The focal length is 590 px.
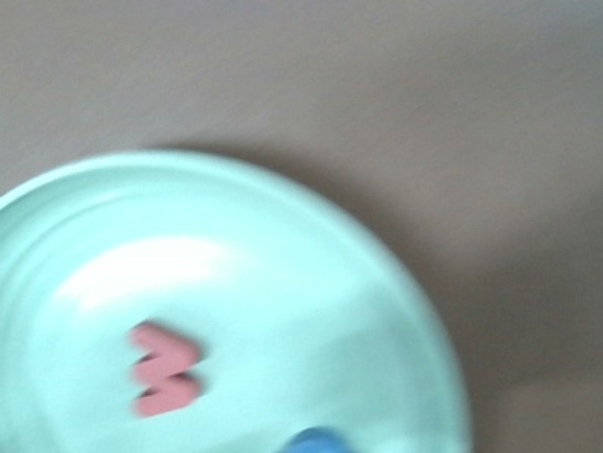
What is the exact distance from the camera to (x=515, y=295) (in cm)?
19.9

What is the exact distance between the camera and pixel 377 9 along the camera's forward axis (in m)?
0.190

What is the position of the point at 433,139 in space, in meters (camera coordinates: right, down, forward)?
(0.043, -0.028, 0.194)

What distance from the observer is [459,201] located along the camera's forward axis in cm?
19.6

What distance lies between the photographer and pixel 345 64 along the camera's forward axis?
7.62 inches

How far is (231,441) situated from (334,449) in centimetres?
4.1

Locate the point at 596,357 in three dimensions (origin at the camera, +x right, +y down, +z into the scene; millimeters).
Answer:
(101, 45, 199)

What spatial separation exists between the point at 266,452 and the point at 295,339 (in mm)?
47

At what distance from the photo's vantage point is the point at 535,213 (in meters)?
0.194

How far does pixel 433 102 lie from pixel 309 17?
4.8 cm

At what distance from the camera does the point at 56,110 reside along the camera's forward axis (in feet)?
0.685

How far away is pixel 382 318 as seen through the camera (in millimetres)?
191

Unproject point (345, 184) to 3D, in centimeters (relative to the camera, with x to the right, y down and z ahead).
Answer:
(1.5, -1.4, 20.0)

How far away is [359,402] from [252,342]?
0.143ft

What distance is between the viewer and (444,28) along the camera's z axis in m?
0.188

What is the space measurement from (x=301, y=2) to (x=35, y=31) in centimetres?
9.1

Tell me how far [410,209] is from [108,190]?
101 mm

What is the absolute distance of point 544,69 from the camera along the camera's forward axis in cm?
18.7

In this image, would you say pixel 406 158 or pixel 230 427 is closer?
pixel 406 158

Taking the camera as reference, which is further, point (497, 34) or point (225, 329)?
point (225, 329)

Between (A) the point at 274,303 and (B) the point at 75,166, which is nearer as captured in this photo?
(B) the point at 75,166
